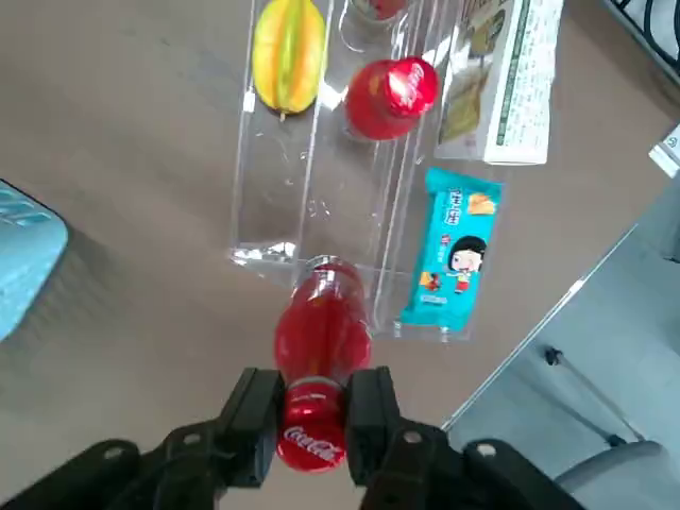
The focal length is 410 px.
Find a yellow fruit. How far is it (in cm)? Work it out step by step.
Pixel: (289, 39)
Endpoints: (252, 56), (323, 56)
Apparent size = 323 - 252 = 71 px
Real size ≈ 6.8 cm
Depth = focal length * real size / apparent size = 410 * 6.8 / 71 = 39.3 cm
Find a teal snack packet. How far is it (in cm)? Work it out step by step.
Pixel: (463, 204)
Endpoints: (438, 326), (465, 176)
Apparent size = sqrt((465 - 438)^2 + (326 - 176)^2) = 152 px
Real size ≈ 11.6 cm
Depth = focal length * real size / apparent size = 410 * 11.6 / 152 = 31.3 cm
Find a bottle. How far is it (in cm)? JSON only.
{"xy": [308, 436], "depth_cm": 12.5}
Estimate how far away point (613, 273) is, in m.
1.38
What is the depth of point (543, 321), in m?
0.54
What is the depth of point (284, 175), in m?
0.46
